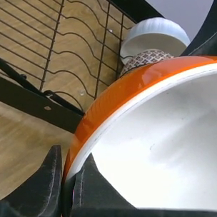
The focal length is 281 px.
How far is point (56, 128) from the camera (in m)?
0.395
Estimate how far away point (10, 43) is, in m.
0.383
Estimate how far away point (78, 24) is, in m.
0.481
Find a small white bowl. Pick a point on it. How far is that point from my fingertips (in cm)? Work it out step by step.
Where the fingertips would meet: pixel (72, 154), depth: about 14.9 cm
Small white bowl: pixel (158, 33), depth: about 42.8 cm
Ahead = object depth - fingertip depth = 42.8 - 14.9 = 27.9 cm
Right of the fingertips: about 11.9 cm
Down from the fingertips: about -15.1 cm
Total distance = sqrt(ahead^2 + right^2 + down^2) = sqrt(27.9^2 + 11.9^2 + (-15.1)^2) = 33.9 cm
